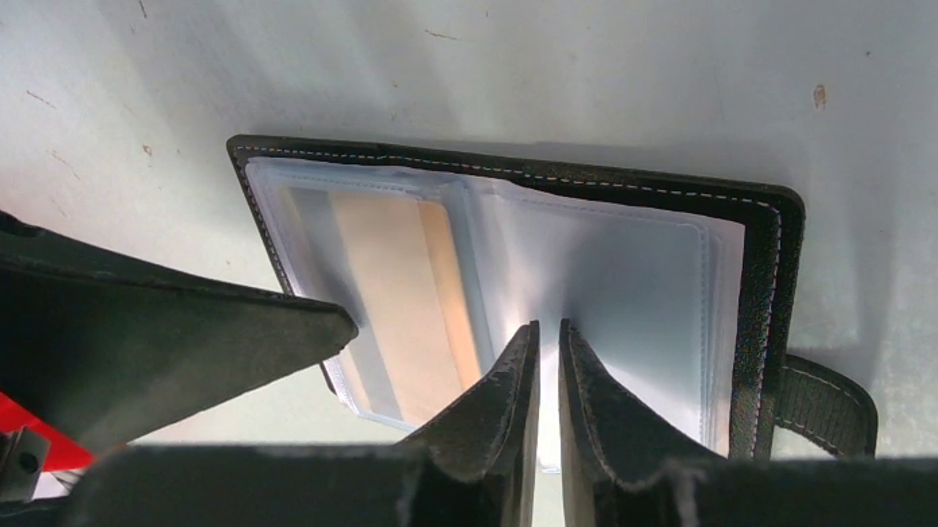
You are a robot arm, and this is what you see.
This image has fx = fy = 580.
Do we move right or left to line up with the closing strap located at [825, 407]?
Right.
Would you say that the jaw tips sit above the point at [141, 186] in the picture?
No.
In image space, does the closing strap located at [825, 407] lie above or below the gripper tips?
Below.
